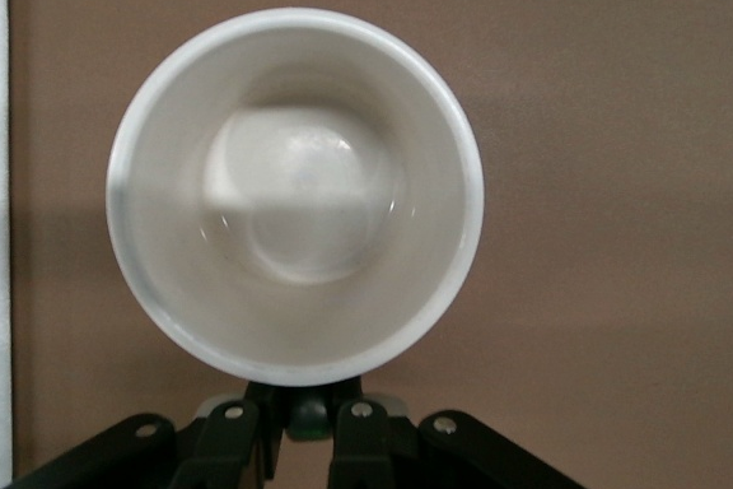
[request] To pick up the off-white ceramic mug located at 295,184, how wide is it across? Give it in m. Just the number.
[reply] 0.105
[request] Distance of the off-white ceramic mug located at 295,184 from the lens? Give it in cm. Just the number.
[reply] 21.1
